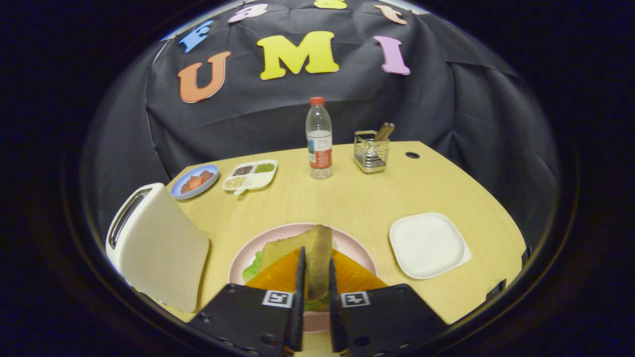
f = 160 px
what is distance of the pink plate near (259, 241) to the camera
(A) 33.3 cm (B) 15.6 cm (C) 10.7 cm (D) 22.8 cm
(D) 22.8 cm
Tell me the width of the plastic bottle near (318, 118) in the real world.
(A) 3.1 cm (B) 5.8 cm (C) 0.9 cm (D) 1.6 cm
(B) 5.8 cm
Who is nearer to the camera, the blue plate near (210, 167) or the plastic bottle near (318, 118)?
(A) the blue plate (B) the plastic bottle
(B) the plastic bottle
